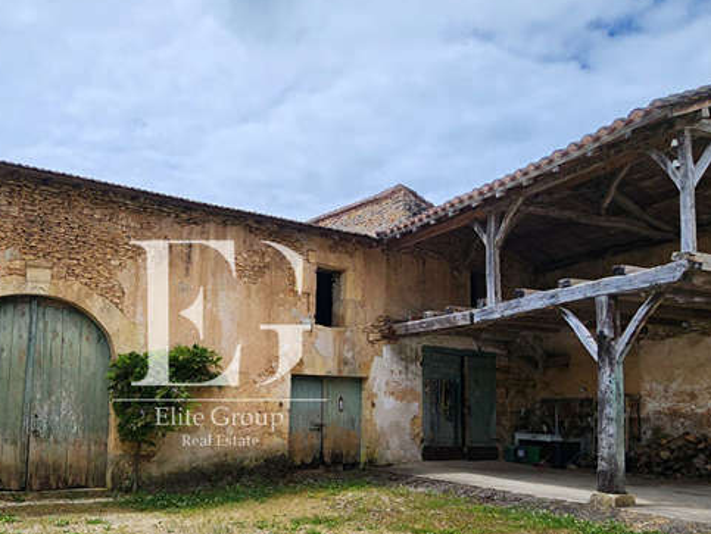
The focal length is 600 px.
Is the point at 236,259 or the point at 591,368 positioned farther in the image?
the point at 591,368

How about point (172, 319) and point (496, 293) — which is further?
point (496, 293)

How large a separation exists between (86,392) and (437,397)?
684 centimetres

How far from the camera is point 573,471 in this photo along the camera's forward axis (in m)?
11.3

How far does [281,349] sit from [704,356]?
22.2 ft

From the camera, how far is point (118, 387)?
24.0ft

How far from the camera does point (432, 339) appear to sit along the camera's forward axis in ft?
38.0

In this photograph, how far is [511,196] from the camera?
939 centimetres

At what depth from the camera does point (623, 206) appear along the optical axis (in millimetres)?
11339

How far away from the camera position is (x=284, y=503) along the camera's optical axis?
7.21 m

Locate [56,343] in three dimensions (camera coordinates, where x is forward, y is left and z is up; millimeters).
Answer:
(7139, 3894, -990)

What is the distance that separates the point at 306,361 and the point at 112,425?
3.42 metres

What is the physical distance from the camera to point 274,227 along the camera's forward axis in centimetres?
972

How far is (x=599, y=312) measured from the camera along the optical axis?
808 centimetres

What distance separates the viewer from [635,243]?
1246 centimetres

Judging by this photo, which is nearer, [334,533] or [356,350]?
[334,533]

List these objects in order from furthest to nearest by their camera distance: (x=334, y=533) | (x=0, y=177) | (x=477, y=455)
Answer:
(x=477, y=455), (x=0, y=177), (x=334, y=533)

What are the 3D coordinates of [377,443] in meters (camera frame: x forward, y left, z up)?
(10.50, -0.28, -3.11)

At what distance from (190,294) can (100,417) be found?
7.10ft

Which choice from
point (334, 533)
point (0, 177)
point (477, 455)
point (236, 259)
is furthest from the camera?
point (477, 455)

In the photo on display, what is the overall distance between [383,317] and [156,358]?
4494 millimetres

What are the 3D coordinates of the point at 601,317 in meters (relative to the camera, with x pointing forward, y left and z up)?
(8.06, -2.77, -0.69)

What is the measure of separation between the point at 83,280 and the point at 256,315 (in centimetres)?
276
